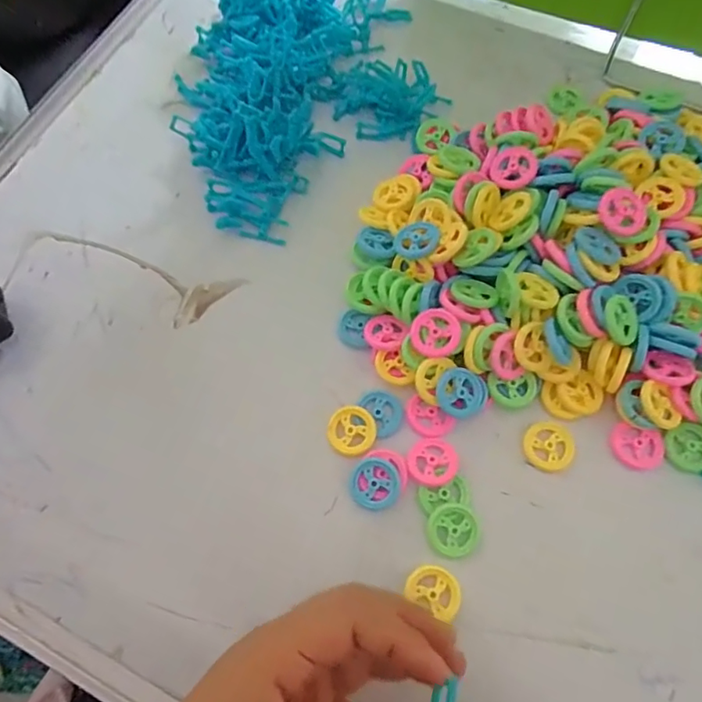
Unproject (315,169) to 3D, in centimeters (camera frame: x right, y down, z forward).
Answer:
(-2.8, -14.1, 39.6)

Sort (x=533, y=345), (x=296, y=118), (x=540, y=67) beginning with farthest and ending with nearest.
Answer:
(x=540, y=67) > (x=296, y=118) > (x=533, y=345)

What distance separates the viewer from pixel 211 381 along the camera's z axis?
368 mm

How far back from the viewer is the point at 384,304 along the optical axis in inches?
12.73

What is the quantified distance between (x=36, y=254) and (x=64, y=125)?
0.12 meters

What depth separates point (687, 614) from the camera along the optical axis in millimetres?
280

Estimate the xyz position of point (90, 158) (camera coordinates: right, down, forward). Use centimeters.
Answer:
(-20.5, -15.1, 40.1)

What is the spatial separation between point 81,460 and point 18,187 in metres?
0.23

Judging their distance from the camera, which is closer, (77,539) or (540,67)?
(77,539)

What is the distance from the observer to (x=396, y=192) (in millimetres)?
366

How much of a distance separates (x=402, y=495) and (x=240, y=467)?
140 mm

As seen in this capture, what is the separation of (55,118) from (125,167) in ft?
0.29

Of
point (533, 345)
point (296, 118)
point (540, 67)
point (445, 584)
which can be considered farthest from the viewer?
point (540, 67)

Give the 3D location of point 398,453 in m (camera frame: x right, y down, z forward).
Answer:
(0.029, 0.062, 0.308)

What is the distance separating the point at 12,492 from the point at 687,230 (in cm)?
45.7

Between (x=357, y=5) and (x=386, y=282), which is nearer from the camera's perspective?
(x=386, y=282)

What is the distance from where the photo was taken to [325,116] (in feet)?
1.34

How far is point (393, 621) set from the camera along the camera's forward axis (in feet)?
0.71

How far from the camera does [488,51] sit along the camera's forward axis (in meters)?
0.44

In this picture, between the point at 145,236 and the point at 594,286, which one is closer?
the point at 594,286

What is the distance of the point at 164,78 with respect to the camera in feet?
1.44

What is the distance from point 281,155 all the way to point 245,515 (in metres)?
0.27

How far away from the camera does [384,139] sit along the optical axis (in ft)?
1.33
